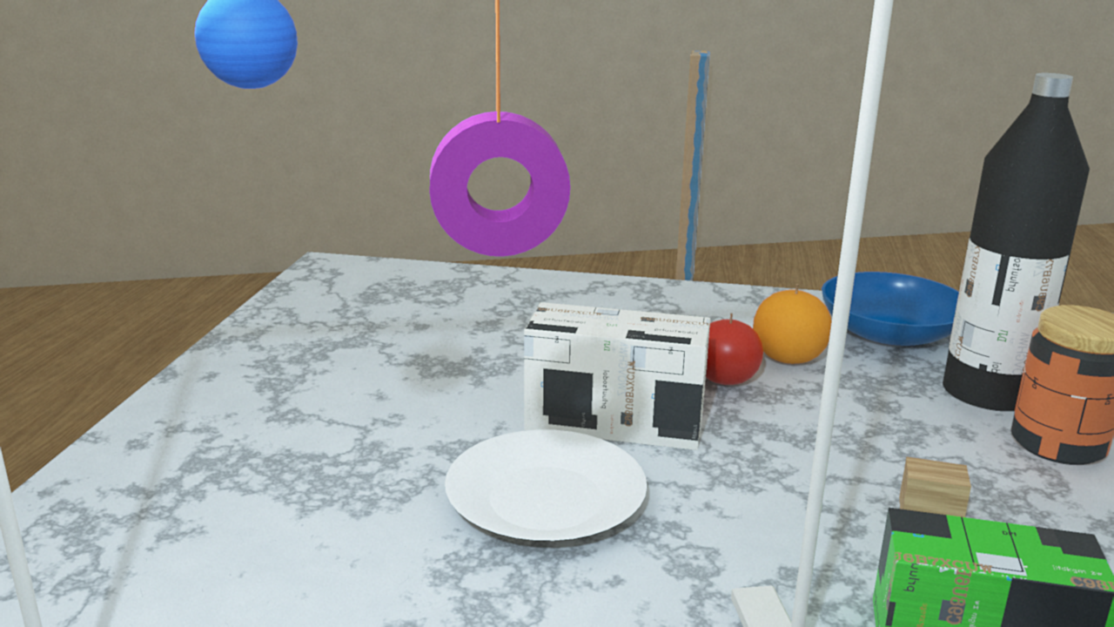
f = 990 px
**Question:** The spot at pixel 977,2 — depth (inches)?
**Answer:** 156.3 inches

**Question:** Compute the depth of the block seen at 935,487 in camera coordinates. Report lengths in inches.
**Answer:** 30.2 inches

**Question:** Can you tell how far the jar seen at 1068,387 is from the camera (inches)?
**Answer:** 33.0 inches

